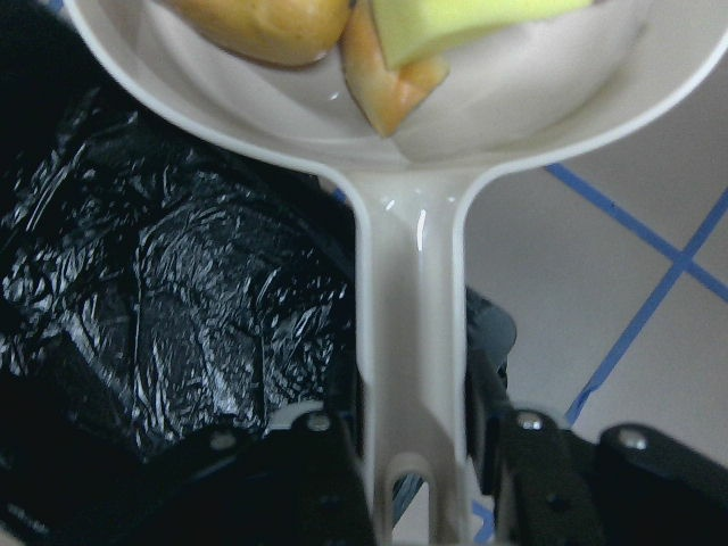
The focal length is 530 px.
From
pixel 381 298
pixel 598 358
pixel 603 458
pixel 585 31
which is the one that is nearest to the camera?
pixel 603 458

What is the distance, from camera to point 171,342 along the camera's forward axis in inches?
13.69

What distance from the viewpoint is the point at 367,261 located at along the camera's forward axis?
14.4 cm

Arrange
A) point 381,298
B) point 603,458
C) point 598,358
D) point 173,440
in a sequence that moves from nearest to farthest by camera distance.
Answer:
point 603,458 < point 381,298 < point 173,440 < point 598,358

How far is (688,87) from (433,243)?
85 millimetres

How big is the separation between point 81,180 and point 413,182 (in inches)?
11.06

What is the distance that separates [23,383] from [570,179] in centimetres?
40.2

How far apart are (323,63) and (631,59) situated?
10.5 centimetres

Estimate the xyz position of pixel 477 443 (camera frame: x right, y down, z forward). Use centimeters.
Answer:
(2.6, 4.1, 12.7)

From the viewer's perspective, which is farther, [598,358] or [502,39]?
[598,358]

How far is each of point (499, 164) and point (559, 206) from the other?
28.0 centimetres

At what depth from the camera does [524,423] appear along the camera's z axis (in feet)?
0.35

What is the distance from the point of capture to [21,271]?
1.076 feet

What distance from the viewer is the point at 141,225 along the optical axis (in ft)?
1.15

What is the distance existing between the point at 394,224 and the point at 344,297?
0.22 metres

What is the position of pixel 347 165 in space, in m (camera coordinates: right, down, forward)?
(-0.006, -0.032, 0.159)

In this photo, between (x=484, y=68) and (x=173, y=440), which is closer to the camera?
(x=484, y=68)

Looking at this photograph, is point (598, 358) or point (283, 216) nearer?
point (283, 216)

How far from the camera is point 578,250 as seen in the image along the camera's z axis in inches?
15.71

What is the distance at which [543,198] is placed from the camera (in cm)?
40.2

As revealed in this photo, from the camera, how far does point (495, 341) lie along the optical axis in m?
0.29

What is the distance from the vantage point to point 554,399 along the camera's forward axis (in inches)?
15.19

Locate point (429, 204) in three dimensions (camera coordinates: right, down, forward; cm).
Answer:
(1.7, -1.9, 14.5)
